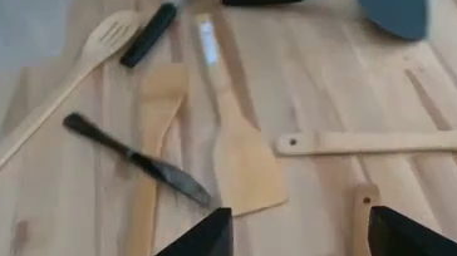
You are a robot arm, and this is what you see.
[request] In a horizontally flipped copy of this photo, which side would the black utensil at [158, 170] be on compared with the wooden utensil at [251, 182], right or left?
[reply] right
[request] If you numbered the black utensil at [158, 170] and the wooden utensil at [251, 182] from left to right, which would get number 1: the black utensil at [158, 170] or the wooden utensil at [251, 182]?
[reply] the black utensil
